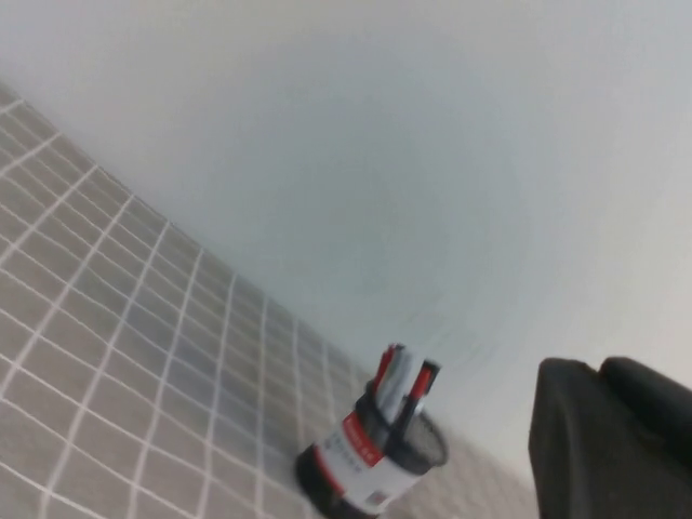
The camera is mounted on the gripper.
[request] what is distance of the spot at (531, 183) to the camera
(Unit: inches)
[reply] That's 30.3in.
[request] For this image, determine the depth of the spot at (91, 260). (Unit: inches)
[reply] It's roughly 22.0in from the lens.
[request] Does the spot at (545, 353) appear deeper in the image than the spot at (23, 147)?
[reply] Yes
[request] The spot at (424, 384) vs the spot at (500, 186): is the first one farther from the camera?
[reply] No
